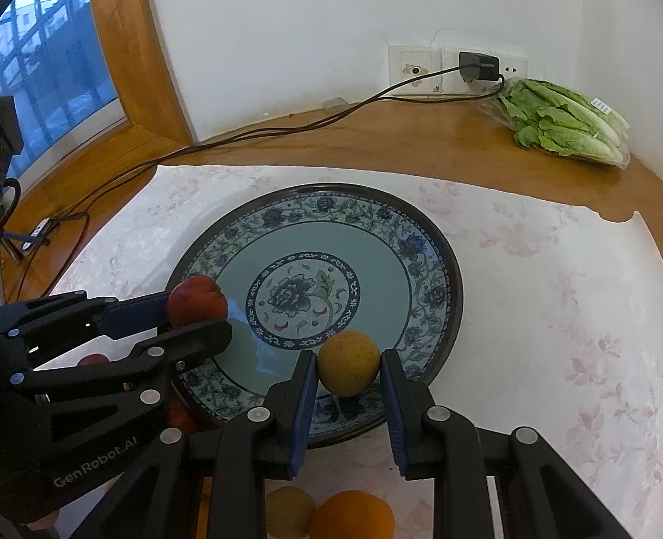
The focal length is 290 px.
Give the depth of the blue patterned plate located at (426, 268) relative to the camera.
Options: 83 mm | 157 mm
157 mm
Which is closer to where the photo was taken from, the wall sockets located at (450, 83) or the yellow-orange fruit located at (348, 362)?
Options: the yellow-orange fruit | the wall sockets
the yellow-orange fruit
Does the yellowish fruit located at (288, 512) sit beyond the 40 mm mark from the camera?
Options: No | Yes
Yes
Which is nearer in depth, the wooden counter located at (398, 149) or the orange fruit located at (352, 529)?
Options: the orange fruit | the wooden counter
the orange fruit
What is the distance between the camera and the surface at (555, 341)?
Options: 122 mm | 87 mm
122 mm
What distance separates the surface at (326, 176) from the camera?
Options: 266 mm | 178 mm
266 mm
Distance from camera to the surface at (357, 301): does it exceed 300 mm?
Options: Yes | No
No
